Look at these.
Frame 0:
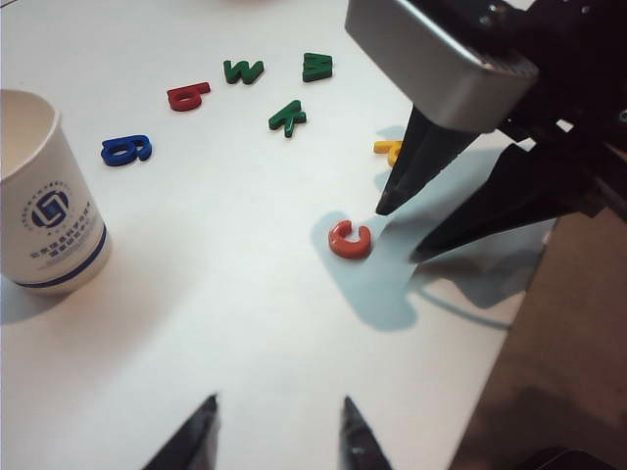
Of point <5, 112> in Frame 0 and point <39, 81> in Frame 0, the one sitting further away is point <39, 81> in Frame 0.
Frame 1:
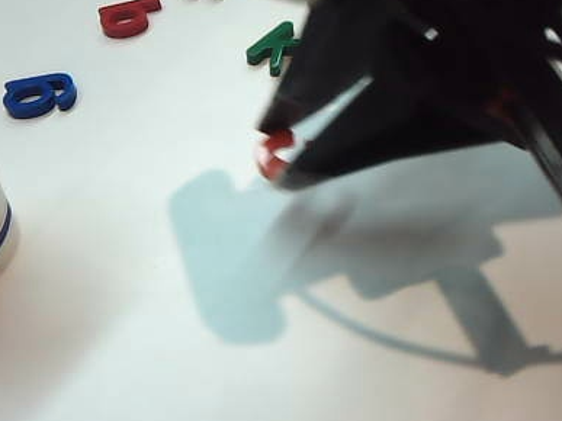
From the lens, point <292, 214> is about 25.8cm away.
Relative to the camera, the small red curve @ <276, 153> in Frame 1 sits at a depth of 24.4cm.
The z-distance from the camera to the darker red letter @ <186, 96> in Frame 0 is 33.7cm.
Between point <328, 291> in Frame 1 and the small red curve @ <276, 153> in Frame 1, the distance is 5.4cm.
